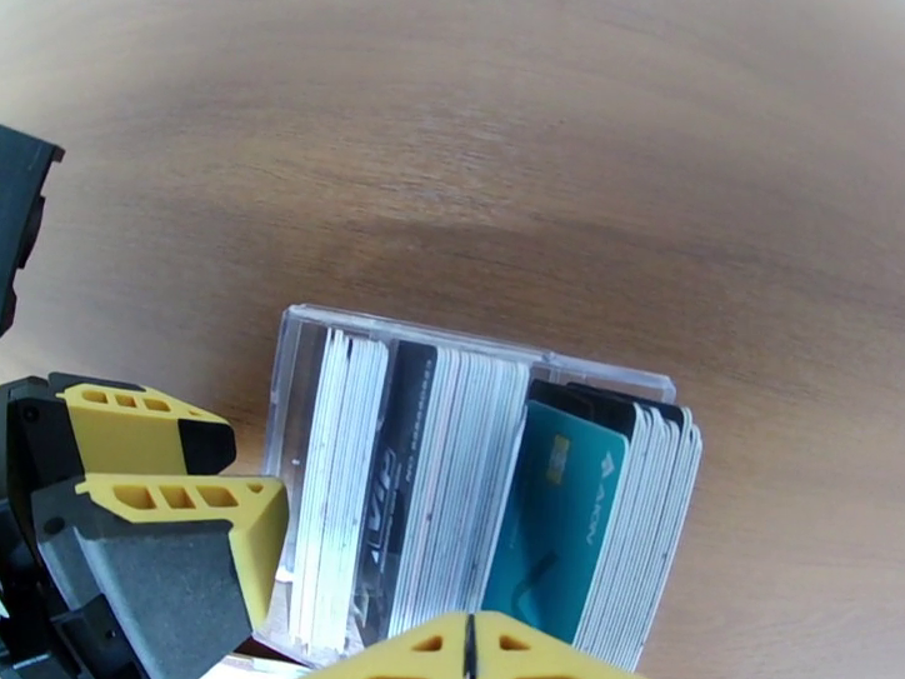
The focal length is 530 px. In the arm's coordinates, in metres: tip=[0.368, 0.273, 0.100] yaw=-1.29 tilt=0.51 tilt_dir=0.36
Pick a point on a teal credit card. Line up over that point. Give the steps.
Teal credit card: pixel (570, 460)
Going straight down, the gripper lands at: (504, 564)
Error right in the image ≈ 0.014 m
Error up in the image ≈ 0.027 m
Image right, in the arm's axes = (cos(yaw), sin(yaw)) = (cos(-1.29), sin(-1.29)) = (0.277, -0.961)
Image up, in the arm's axes = (-sin(yaw), cos(yaw)) = (0.961, 0.277)
Move = error right × image right + error up × image up = 0.014 × (0.277, -0.961) + 0.027 × (0.961, 0.277) = (0.030, -0.006) m
Target = tip + move = (0.368, 0.273) + (0.030, -0.006) = (0.398, 0.267) m
Length of the move = √(0.030² + (-0.006)²) = 0.031 m
Already lined up (within 0.02 m)? 0.031 ≥ 0.02, so no
